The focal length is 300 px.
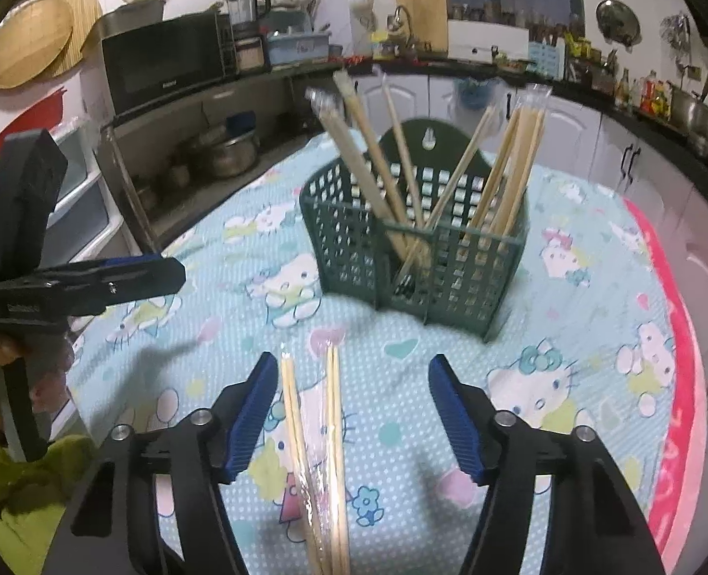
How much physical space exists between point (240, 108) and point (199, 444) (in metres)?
1.53

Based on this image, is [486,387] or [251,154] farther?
[251,154]

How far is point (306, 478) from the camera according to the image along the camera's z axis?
0.564 feet

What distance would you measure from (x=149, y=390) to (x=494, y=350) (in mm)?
324

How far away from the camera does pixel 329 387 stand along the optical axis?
221 mm

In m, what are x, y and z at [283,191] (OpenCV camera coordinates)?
(-0.123, -0.167, 0.486)

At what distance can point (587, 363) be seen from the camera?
0.20 metres

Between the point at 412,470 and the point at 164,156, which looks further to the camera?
the point at 164,156

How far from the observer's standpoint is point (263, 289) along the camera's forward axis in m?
0.31

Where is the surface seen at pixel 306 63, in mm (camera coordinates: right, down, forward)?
(-215, -1020, 1047)

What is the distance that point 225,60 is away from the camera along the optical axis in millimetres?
685

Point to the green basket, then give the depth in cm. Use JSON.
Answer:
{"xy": [403, 267], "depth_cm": 24.1}

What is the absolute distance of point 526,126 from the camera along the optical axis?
0.17 m

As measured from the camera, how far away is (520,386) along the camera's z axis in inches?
7.99

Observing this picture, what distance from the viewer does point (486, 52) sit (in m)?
1.18

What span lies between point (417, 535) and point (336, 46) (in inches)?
68.91

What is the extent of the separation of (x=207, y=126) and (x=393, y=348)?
1.32 meters

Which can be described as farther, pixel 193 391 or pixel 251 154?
pixel 251 154
